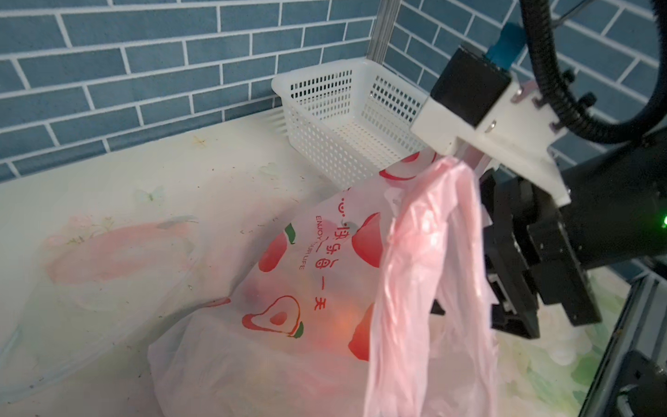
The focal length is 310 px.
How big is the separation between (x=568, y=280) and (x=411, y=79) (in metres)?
0.77

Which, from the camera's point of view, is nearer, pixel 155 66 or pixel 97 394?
pixel 97 394

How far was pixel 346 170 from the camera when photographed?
51.1 cm

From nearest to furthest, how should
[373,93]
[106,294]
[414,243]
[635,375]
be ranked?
[414,243]
[106,294]
[635,375]
[373,93]

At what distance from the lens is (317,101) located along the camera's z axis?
2.133 ft

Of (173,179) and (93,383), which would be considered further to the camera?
(173,179)

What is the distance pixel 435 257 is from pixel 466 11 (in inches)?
29.86

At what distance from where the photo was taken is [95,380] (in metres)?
0.29

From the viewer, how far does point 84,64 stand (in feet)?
1.51

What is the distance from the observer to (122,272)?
368 millimetres

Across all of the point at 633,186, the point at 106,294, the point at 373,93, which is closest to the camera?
the point at 633,186

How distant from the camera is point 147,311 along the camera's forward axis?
1.129 ft

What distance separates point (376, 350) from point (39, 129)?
0.60 m

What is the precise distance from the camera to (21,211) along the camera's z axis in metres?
0.41

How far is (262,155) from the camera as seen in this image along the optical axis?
57.2 centimetres

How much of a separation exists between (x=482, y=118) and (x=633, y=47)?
0.60m

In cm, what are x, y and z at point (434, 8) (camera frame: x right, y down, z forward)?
(21.9, -40.0, 74.6)

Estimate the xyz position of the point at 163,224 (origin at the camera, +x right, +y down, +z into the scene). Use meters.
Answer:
(-0.236, 0.024, 0.425)

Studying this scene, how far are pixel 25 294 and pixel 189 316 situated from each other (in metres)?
0.19

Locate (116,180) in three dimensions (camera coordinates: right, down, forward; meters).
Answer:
(-0.326, -0.037, 0.466)

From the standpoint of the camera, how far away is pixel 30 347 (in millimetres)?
300

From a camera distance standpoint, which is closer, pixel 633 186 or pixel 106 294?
pixel 633 186

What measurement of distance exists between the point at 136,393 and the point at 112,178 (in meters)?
0.31
